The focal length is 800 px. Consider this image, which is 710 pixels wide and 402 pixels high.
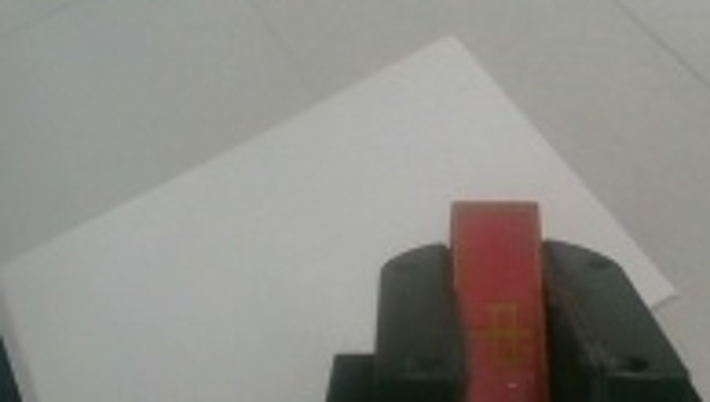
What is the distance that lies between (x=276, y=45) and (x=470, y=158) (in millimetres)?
78

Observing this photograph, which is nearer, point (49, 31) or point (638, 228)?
point (638, 228)

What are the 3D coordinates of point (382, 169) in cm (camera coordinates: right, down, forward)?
(0.8, -0.8, 22.1)

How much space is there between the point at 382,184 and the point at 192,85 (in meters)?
0.074

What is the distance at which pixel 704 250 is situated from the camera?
0.616 feet

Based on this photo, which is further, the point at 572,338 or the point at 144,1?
the point at 144,1

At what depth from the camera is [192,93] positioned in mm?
253

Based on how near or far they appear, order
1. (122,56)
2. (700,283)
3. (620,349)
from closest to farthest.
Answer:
1. (620,349)
2. (700,283)
3. (122,56)

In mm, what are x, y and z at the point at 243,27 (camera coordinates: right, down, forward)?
(-35, -55, 265)

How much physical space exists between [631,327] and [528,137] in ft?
0.462

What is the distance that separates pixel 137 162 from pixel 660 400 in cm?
19.5

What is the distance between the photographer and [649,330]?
0.264 feet

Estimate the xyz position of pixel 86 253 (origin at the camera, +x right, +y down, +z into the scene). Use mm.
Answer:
(-73, 15, 226)

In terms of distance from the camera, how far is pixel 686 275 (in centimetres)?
18.5

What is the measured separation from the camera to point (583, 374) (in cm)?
7.6

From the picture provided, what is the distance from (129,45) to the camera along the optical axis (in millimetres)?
270

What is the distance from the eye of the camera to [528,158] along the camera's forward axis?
0.700ft

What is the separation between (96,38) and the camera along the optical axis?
0.275 m

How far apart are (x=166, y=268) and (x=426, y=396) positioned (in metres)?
0.152

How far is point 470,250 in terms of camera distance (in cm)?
10.1

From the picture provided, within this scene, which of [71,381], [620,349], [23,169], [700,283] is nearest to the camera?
[620,349]

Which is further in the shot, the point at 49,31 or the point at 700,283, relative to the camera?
the point at 49,31

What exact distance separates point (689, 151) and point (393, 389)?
0.515 ft
